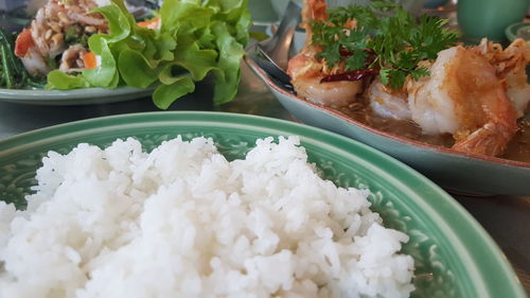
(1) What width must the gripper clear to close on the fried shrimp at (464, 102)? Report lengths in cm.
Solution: About 5.4 centimeters
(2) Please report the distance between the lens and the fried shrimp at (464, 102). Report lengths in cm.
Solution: About 43.1 centimeters
